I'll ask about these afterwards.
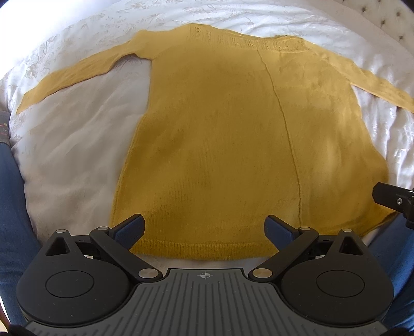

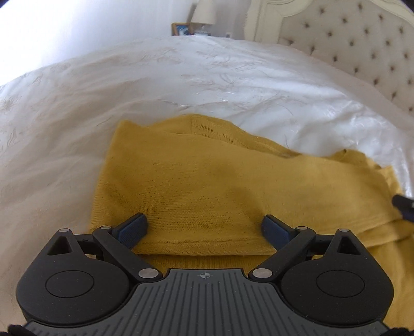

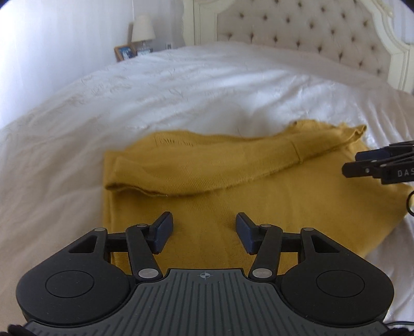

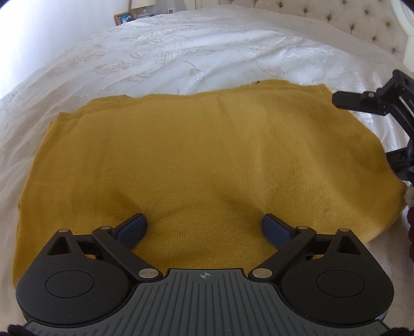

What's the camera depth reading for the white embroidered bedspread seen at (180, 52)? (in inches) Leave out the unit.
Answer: 12.6
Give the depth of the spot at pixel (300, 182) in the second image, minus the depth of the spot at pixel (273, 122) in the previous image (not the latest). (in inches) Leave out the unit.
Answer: -5.7
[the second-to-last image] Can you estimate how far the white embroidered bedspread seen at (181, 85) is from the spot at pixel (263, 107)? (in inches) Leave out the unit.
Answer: 7.9
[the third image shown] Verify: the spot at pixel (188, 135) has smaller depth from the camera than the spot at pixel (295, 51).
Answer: yes
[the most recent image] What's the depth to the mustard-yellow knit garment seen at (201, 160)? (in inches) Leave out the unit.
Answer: 6.5
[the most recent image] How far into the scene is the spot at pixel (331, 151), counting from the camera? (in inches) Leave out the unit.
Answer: 6.5
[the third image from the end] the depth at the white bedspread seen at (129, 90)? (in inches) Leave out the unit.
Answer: 10.0
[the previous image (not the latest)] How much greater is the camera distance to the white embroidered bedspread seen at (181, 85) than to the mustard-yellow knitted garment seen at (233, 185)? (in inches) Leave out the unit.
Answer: 8.8
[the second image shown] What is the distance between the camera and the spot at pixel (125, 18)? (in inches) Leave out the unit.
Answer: 34.9
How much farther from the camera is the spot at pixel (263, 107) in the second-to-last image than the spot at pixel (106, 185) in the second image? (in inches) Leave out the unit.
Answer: 8.5
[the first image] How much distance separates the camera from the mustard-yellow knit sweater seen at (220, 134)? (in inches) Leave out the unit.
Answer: 9.2
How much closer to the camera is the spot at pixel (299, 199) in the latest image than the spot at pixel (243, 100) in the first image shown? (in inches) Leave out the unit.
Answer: 4.9
